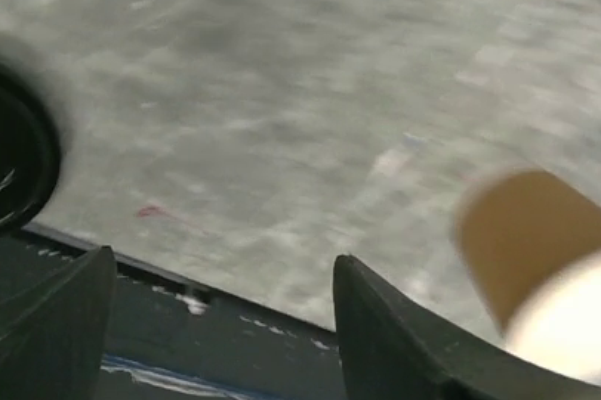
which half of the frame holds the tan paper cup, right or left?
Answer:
Right.
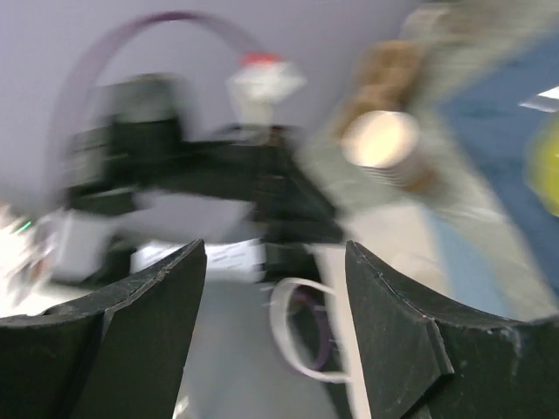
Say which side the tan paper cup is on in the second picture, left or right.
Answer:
Right.
